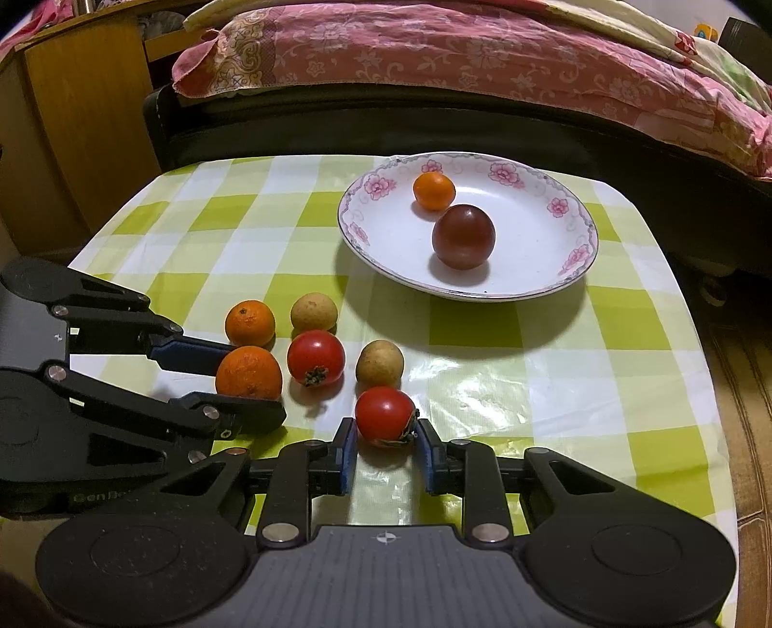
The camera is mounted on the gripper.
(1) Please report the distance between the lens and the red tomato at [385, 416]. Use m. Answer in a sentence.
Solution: In camera coordinates, the red tomato at [385, 416] has a depth of 0.138 metres.
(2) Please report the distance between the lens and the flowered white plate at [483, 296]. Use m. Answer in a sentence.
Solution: In camera coordinates, the flowered white plate at [483, 296] has a depth of 0.175 metres.
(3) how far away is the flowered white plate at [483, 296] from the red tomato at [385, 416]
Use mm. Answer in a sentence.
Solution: Between the red tomato at [385, 416] and the flowered white plate at [483, 296], the distance is 80 millimetres.
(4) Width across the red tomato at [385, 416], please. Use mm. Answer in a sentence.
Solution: The span of the red tomato at [385, 416] from edge to edge is 24 millimetres.
